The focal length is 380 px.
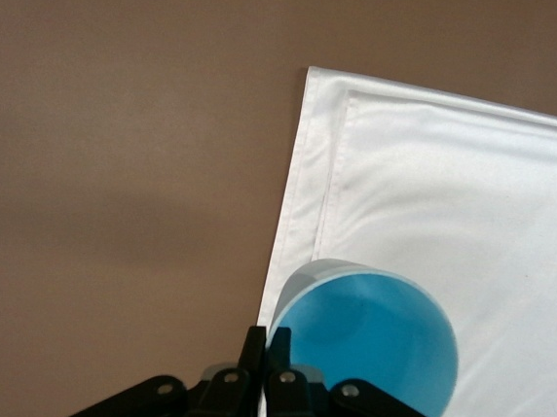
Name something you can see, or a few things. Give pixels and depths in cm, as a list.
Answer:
- blue cup [367,344]: 21.0 cm

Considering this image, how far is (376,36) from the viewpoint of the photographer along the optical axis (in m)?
0.374

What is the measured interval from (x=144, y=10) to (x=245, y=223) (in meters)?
0.227

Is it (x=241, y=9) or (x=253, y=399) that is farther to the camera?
(x=241, y=9)

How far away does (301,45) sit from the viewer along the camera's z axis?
1.227 feet

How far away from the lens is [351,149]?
383 millimetres

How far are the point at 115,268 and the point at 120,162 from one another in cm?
11.1

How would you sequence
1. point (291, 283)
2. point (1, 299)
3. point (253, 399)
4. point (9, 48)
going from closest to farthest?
point (253, 399) → point (291, 283) → point (9, 48) → point (1, 299)

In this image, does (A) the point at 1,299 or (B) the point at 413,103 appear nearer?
(B) the point at 413,103

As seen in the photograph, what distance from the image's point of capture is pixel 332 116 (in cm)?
37.6

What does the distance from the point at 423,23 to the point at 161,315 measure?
0.405 metres

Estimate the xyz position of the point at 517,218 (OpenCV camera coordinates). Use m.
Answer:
(0.261, 0.011, 0.399)

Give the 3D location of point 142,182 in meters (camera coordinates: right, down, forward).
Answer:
(-0.137, -0.027, 0.388)

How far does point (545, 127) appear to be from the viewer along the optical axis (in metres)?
0.384

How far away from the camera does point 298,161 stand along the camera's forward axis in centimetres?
38.6

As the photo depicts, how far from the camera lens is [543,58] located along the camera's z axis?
380 mm

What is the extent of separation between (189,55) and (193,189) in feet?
0.427

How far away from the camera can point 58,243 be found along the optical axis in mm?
394
